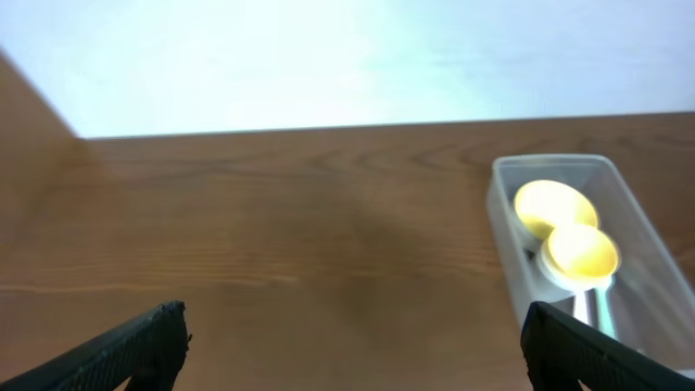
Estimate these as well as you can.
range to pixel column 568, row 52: 61.2 cm
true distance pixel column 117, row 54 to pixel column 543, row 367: 75.4 cm
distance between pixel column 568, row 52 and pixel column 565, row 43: 2.1 cm
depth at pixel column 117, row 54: 61.2 cm
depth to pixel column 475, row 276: 54.3 cm
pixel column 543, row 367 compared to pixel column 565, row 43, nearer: pixel column 543, row 367
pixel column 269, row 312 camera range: 52.0 cm
